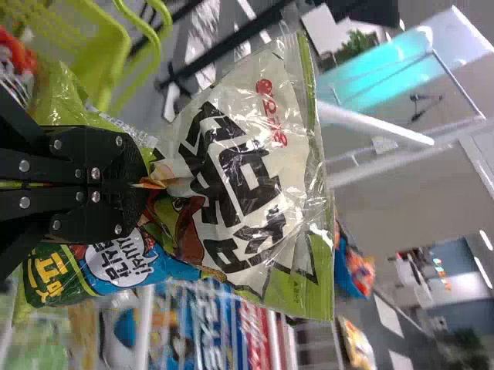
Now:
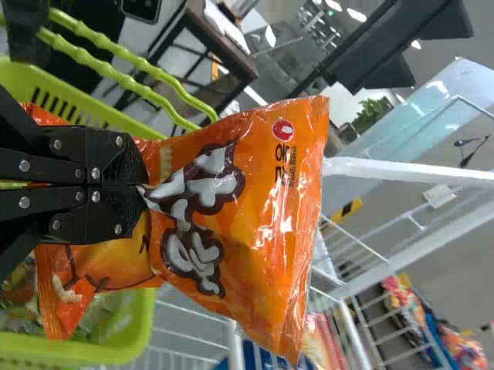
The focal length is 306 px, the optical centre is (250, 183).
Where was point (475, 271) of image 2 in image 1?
[392, 212]
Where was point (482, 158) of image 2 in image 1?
[431, 116]
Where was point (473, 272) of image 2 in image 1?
[390, 213]
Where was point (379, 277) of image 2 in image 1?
hidden
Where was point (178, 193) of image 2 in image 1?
moved
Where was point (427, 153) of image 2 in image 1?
[388, 101]
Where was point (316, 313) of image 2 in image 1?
hidden
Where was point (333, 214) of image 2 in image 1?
hidden
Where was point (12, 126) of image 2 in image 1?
on the gripper
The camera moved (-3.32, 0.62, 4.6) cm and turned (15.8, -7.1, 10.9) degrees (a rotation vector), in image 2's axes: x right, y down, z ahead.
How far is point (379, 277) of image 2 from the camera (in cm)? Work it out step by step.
Same point in image 1: hidden, so can't triangulate
Estimated depth ≈ 45.9 cm
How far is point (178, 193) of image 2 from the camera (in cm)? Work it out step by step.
Same point in image 1: it moved, so can't triangulate
Estimated depth ≈ 16.4 cm
